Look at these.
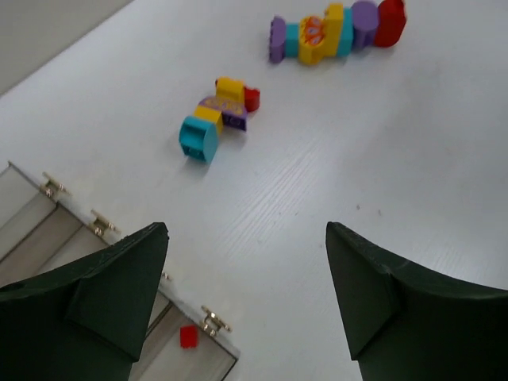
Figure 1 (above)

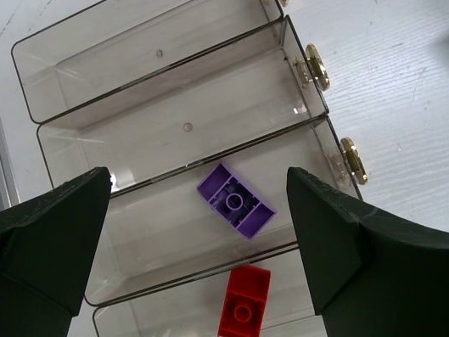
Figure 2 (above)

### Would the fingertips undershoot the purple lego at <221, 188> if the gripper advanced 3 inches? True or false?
false

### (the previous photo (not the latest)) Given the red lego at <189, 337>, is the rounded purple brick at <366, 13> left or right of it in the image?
right

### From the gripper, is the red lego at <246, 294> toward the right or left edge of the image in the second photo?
right

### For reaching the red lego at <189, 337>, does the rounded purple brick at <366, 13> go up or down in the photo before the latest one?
down

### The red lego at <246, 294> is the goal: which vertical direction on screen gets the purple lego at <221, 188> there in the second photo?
down

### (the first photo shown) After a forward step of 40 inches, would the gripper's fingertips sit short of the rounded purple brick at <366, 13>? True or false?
false

